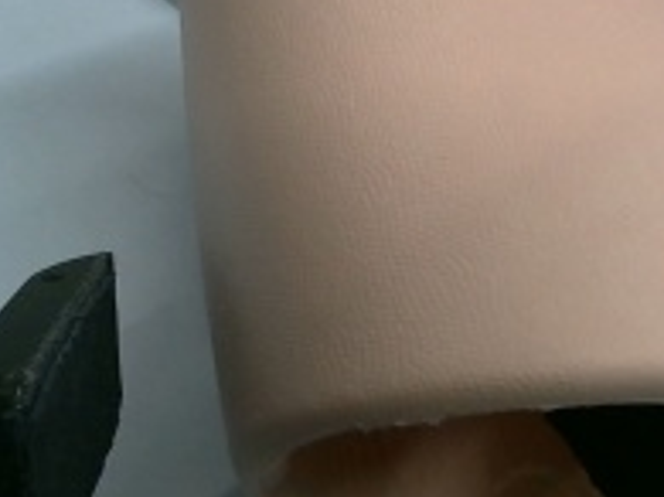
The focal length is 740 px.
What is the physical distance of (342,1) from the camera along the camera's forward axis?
0.079m

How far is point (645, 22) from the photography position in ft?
0.255

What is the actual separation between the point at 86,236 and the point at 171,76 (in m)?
0.061

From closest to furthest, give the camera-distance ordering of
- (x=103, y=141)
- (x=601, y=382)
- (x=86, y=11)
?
1. (x=601, y=382)
2. (x=103, y=141)
3. (x=86, y=11)

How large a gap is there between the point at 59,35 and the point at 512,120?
0.546ft

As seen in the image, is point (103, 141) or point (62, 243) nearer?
point (62, 243)

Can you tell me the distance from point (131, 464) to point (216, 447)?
1.5 centimetres

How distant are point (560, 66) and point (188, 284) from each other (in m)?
0.099

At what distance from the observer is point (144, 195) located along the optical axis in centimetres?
16.9

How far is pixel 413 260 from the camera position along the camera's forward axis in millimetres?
69

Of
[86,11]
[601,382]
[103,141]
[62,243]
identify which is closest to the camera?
[601,382]

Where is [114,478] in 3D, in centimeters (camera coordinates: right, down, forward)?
(-3.8, 4.0, 12.6)

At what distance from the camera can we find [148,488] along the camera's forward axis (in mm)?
126

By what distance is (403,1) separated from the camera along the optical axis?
7.9 cm

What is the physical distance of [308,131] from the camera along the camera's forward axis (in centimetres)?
7.6

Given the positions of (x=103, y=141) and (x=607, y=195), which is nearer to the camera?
(x=607, y=195)

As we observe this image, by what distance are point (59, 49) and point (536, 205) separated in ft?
0.550

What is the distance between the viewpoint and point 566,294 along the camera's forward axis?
65 millimetres

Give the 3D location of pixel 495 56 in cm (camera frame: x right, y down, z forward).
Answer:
(1.6, -1.9, 7.7)

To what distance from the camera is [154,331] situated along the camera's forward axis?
0.146 metres

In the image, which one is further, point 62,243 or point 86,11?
point 86,11

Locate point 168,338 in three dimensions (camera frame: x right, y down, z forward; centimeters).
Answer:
(-3.3, 1.8, 14.6)

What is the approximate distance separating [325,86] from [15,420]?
0.045 m
